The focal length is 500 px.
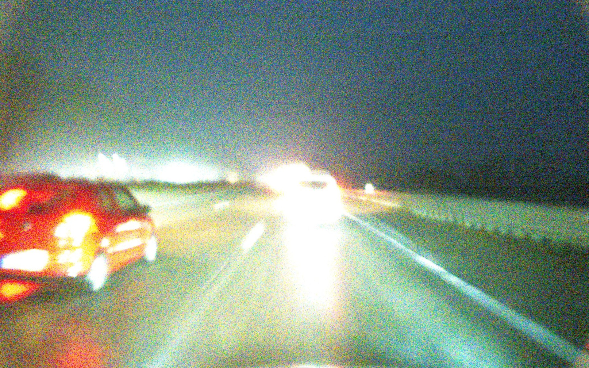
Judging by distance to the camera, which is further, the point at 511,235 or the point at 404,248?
the point at 511,235

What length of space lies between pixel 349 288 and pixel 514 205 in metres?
8.35

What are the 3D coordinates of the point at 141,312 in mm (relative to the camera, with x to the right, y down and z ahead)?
(-1858, 1478, 5818)

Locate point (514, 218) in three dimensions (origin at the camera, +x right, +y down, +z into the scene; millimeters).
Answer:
(5966, 995, 13718)

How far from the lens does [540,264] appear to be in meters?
10.1

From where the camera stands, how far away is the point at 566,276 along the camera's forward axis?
848 cm

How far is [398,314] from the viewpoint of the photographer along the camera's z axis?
19.6ft

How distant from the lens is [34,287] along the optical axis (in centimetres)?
489

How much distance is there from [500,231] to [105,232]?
11.8 metres

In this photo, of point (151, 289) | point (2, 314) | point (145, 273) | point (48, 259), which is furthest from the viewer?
point (145, 273)

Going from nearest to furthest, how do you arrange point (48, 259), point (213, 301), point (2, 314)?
point (2, 314)
point (48, 259)
point (213, 301)

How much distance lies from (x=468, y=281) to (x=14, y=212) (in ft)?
20.9

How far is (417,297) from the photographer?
6869 mm

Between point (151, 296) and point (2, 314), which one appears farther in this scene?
point (151, 296)

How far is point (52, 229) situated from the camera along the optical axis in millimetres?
5422

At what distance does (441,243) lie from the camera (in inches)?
517

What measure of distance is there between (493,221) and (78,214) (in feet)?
41.9

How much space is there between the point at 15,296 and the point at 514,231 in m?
13.2

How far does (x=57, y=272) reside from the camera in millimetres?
5443

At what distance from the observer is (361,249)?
38.2 feet

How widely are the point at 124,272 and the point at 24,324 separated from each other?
257cm

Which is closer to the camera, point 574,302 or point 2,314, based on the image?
point 2,314

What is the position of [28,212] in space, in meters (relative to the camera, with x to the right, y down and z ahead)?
(-2.81, 0.31, 5.13)
